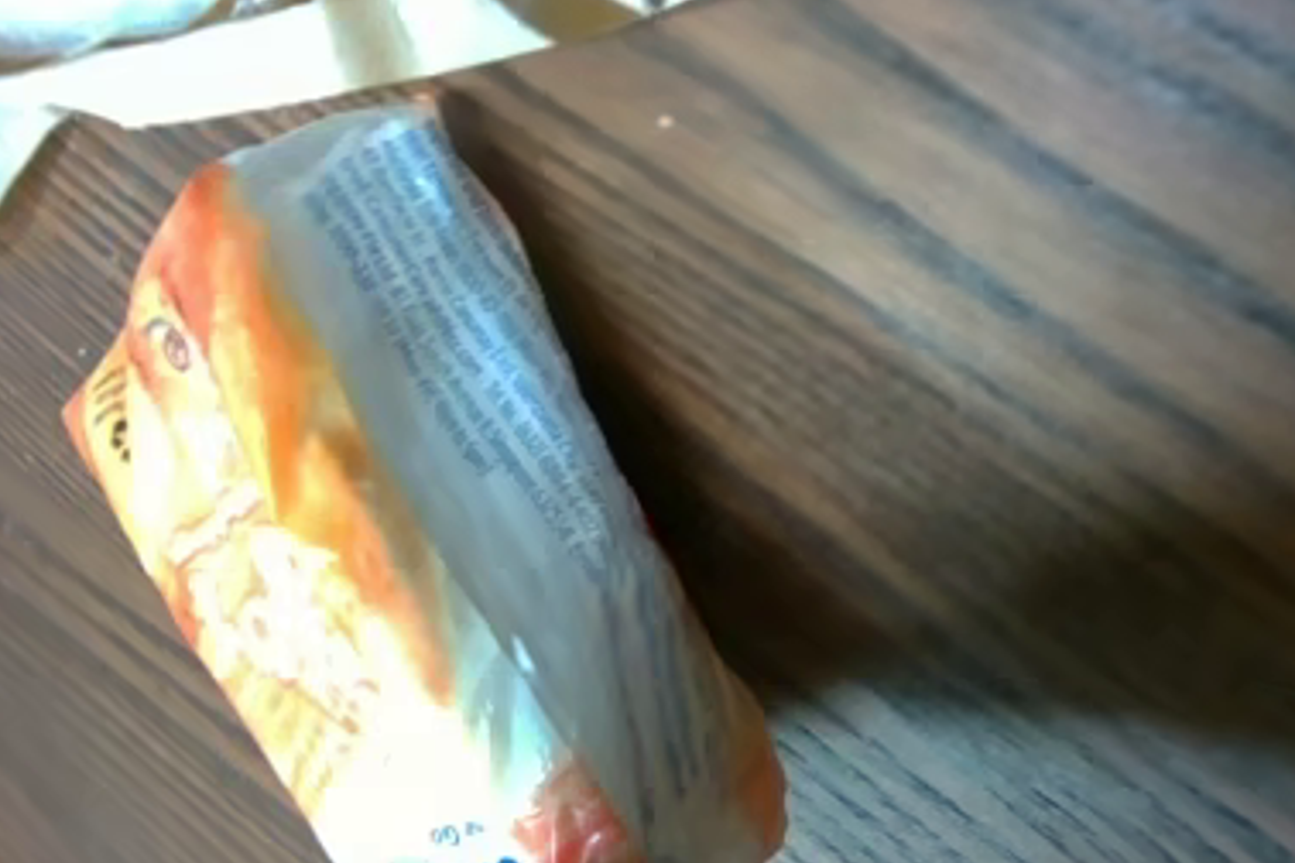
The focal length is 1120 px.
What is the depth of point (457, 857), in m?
0.089
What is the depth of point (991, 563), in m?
0.091
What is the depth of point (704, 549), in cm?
10.8
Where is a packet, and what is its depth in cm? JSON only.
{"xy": [337, 440], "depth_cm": 8.6}
